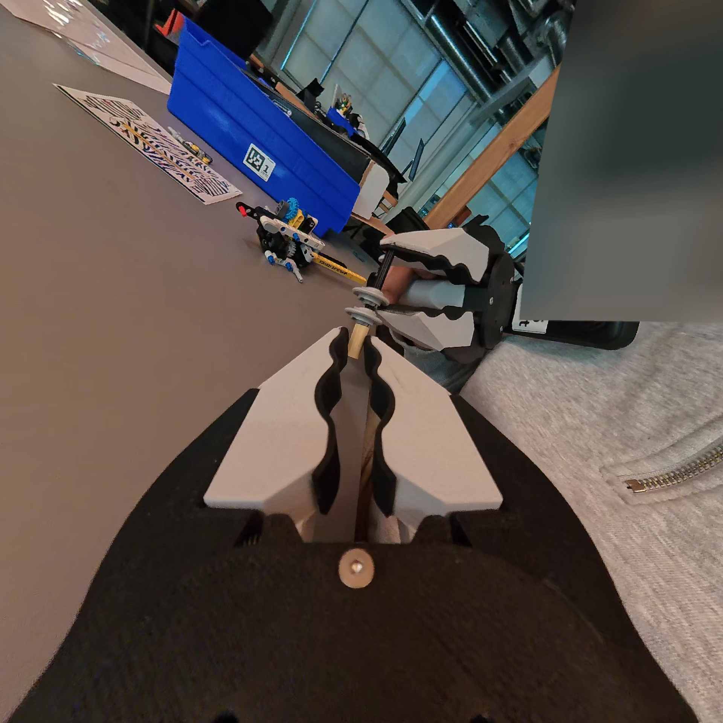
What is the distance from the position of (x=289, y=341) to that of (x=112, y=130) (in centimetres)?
26.6

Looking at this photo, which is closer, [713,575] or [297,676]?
[297,676]

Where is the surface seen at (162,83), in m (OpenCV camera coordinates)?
(-0.317, -0.443, 0.484)

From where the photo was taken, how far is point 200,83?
1.311 ft

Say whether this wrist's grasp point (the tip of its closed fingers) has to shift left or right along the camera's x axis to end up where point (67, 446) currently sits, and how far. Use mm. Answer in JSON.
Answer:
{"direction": "left", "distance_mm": 111}

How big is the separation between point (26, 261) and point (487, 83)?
633.0cm

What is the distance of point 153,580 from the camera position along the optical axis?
0.052m

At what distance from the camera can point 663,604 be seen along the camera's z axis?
4.37 inches

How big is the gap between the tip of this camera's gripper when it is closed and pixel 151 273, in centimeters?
15.5

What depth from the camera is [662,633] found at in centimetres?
10.7

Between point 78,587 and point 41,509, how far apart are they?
2.8cm

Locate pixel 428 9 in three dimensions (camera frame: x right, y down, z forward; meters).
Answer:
(0.978, -5.120, 4.413)

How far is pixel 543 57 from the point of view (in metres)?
3.075

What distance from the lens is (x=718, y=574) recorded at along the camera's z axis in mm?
112

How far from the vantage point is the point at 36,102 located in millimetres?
238

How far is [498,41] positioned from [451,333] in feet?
18.540

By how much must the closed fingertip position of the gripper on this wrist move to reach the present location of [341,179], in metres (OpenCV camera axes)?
(-0.030, -0.255, 0.297)

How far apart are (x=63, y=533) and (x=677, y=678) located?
208mm

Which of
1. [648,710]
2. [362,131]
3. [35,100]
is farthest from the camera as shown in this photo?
[362,131]

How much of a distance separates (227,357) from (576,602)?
19.9 centimetres

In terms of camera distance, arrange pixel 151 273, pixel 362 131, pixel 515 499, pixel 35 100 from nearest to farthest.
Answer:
pixel 515 499 → pixel 151 273 → pixel 35 100 → pixel 362 131

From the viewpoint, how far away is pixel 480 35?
13.001 ft

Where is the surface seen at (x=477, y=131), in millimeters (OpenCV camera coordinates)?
(1860, -3687, 4873)

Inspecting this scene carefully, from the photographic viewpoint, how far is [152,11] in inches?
65.28

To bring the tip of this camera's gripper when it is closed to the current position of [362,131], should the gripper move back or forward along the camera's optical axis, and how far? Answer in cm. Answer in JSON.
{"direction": "forward", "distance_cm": 216.4}

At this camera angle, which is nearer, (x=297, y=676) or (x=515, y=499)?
(x=297, y=676)

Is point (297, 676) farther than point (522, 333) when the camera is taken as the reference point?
No
